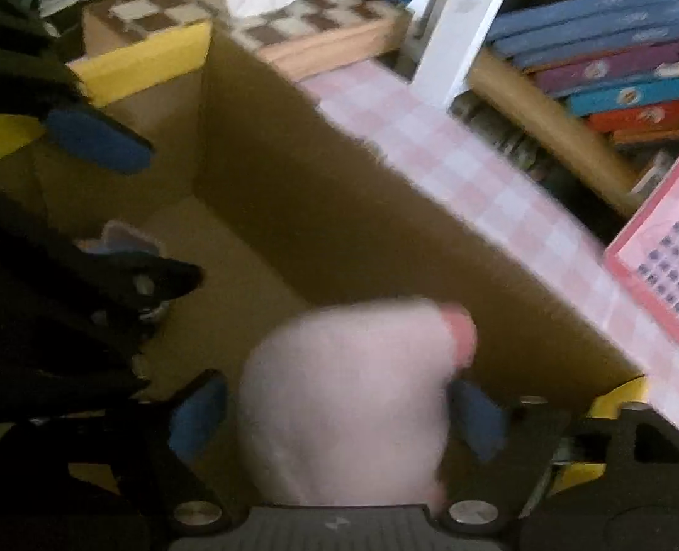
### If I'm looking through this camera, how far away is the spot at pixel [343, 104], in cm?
37.7 cm

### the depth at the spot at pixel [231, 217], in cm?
26.5 cm

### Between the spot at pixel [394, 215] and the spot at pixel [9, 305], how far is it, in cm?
13.7 cm

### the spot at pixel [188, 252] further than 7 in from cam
yes

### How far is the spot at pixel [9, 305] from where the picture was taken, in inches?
2.8 in

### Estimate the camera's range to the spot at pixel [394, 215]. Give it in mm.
177 mm

